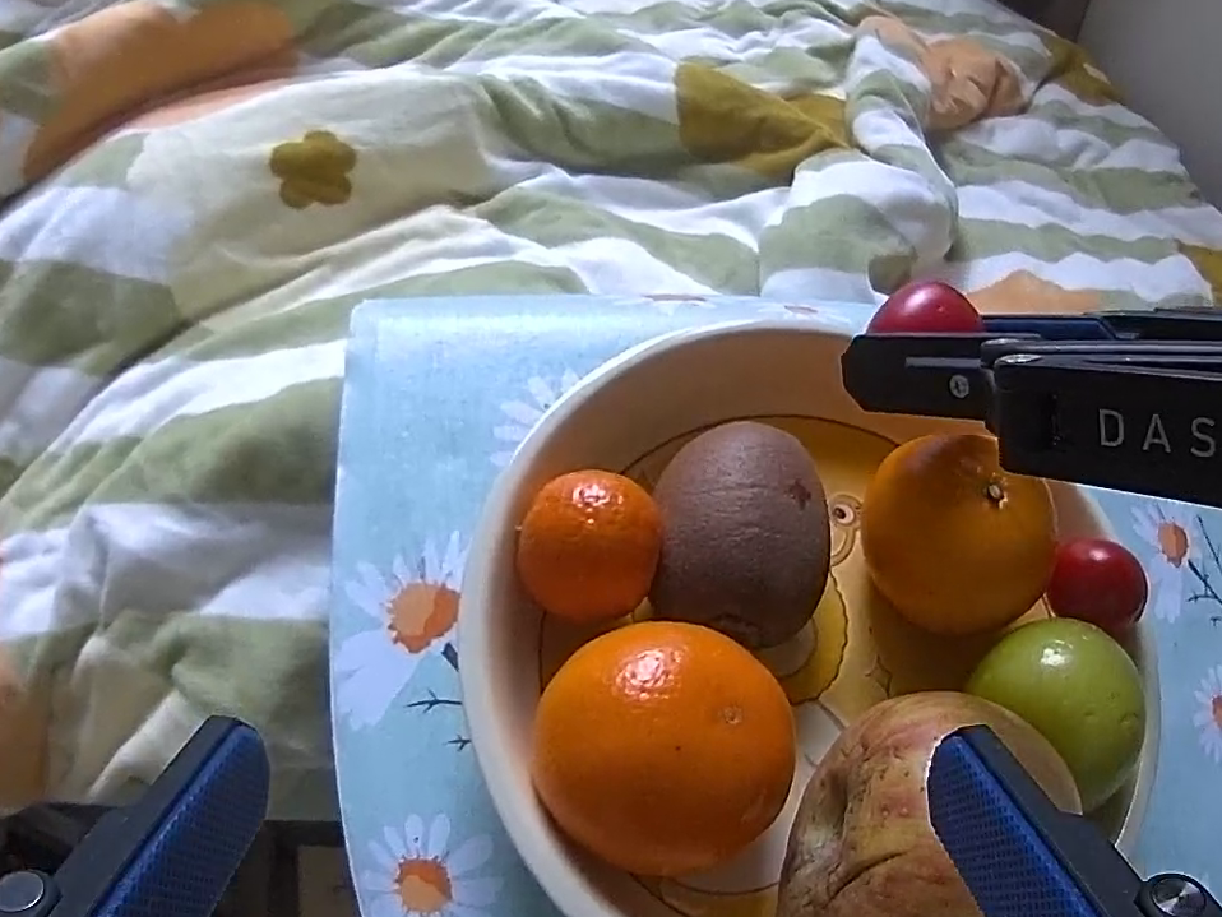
Quick check: how far is the green apple @ (1056, 674) from the orange @ (660, 759)? In inches, please.
4.0 inches
Is the orange @ (660, 759) small enough across to fit a 1.1 inches opening? Reply YES or NO.
NO
Seen from the camera, which is farther off, the red apple @ (929, 305) or the orange @ (660, 759)?
The red apple
